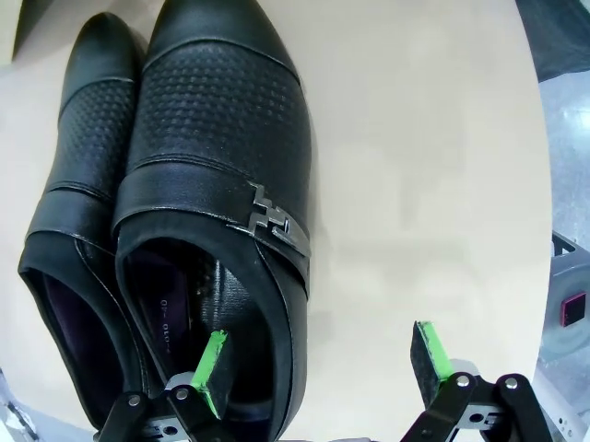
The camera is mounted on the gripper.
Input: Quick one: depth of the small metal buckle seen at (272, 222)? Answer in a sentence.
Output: I'd estimate 12.7 cm.
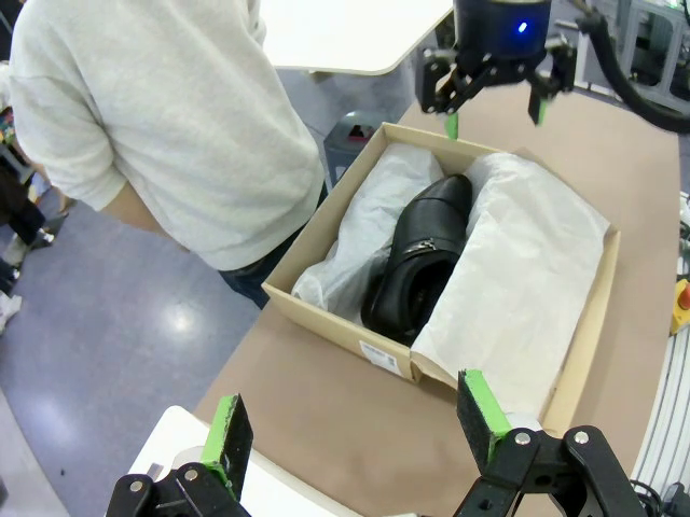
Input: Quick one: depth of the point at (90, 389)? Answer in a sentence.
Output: I'd estimate 170.7 cm.
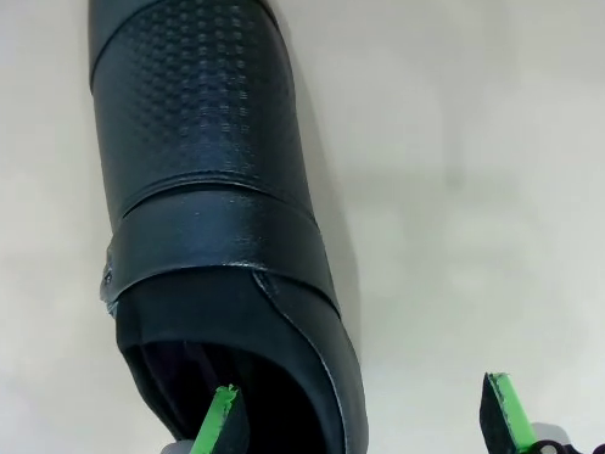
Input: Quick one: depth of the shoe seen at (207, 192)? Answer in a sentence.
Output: I'd estimate 11.6 cm.
